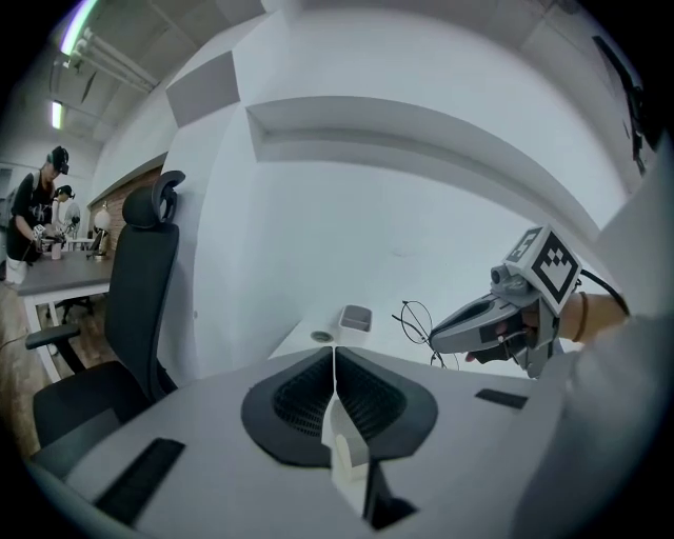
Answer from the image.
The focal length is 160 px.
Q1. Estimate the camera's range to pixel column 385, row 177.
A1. I'd say 476 millimetres.

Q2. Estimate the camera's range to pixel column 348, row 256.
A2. I'd say 512 millimetres.

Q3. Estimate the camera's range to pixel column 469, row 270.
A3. I'd say 464 millimetres.

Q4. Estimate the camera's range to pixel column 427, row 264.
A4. I'd say 483 millimetres.

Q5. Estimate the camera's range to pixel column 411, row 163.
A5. I'd say 460 millimetres.

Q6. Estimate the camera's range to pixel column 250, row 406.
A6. I'd say 41 millimetres.

